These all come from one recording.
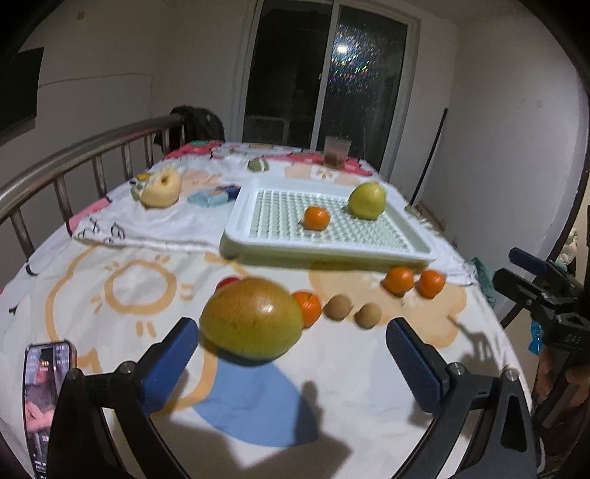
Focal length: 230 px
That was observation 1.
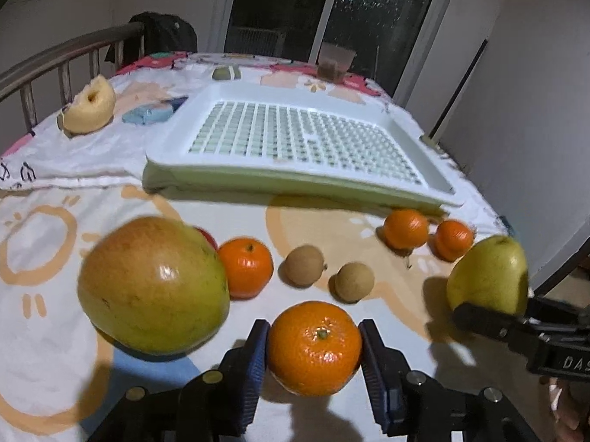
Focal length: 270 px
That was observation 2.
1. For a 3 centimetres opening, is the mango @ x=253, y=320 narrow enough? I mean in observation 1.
No.
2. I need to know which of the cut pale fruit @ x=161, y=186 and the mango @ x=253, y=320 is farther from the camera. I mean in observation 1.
The cut pale fruit, I'd say.
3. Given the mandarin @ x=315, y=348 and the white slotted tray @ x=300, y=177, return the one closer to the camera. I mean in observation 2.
The mandarin is closest.
